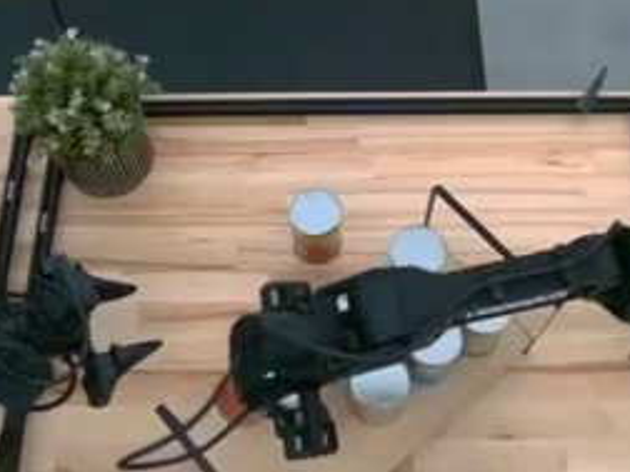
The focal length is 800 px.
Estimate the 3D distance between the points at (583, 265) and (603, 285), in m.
0.023
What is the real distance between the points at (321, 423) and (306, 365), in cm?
12.5
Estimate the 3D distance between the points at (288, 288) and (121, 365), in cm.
19.6
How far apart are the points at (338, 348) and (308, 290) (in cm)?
17.0
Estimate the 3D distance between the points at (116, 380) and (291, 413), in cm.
18.5
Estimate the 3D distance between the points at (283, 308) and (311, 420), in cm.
11.6
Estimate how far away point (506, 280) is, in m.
0.675
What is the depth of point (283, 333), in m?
0.665
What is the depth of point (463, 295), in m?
0.673
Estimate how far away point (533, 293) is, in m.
0.668
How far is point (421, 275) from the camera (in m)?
0.678
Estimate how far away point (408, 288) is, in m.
0.673
